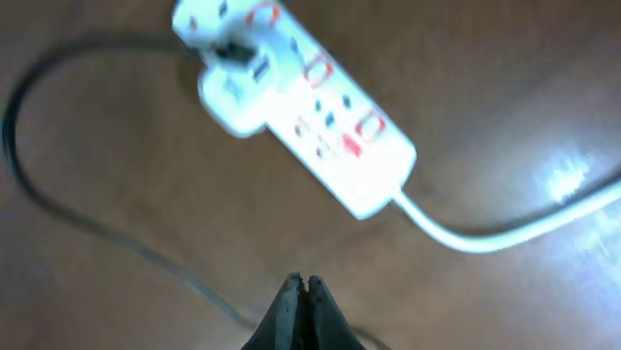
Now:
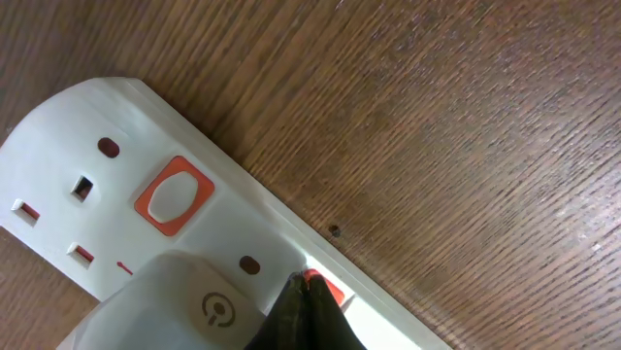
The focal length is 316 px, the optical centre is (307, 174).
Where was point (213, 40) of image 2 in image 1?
out of view
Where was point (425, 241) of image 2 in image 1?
[373, 64]
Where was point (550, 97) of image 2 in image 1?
out of view
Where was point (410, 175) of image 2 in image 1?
[366, 28]
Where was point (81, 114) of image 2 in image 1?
out of view
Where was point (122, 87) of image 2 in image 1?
out of view
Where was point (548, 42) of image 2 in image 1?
out of view
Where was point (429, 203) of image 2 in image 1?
[375, 42]
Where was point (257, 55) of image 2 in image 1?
out of view
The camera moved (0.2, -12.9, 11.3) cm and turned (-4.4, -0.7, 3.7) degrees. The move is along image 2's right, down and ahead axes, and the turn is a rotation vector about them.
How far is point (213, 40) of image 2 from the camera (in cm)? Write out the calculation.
In image 1: out of view, so can't triangulate
Estimated depth ≈ 10.8 cm
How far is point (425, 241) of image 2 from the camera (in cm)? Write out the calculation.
In image 1: (373, 64)
Lens distortion: small
With the camera's turn undone = (373, 64) rotated by (4.4, 0.7, -3.7) degrees = (371, 31)
Parallax in y = 31 − 241 = -210 px
Pixels from centre = 31 − 174 = -143 px
Depth = (focal length × move down − pixels from centre × move ahead) / parallax = (316 × (-12.9) − (-143) × 11.3) / (-210) = (-4076.4 − (-1615.9)) / (-210) = -2460.5 / (-210) = 11.7 cm
